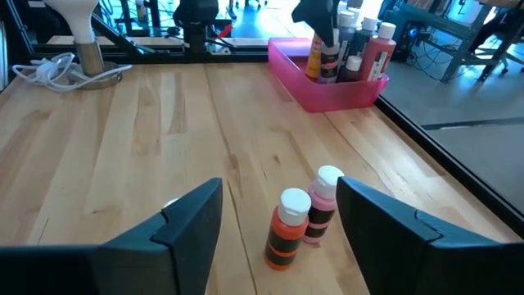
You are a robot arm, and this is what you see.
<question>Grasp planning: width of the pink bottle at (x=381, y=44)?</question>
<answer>5 cm.</answer>
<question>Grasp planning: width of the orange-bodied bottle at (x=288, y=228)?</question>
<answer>3 cm.</answer>
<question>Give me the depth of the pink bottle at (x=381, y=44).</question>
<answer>49 cm.</answer>
